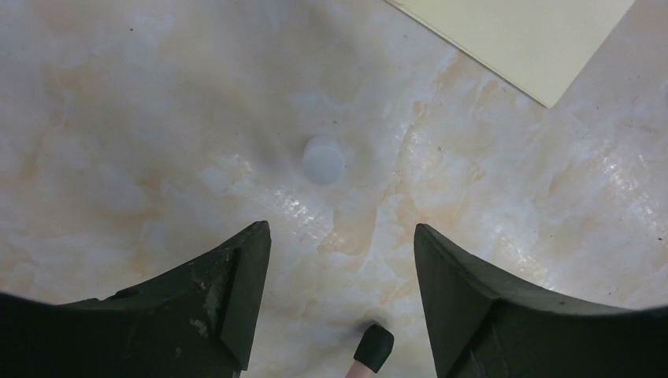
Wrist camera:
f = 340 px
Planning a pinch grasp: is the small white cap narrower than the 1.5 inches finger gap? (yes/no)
Yes.
